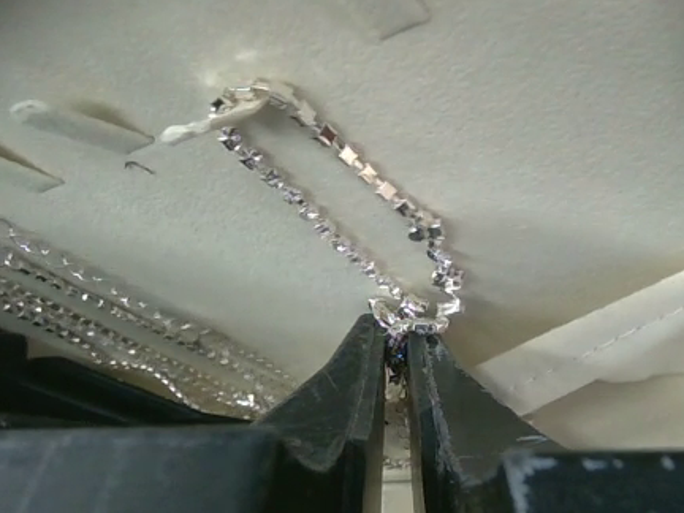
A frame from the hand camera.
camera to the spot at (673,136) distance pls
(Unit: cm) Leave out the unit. 9
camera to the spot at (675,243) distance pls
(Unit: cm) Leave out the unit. 11
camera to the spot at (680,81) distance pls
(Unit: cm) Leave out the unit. 8
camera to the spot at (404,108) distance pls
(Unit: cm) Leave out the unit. 9
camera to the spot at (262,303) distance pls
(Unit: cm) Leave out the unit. 15
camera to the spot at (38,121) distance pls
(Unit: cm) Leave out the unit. 11
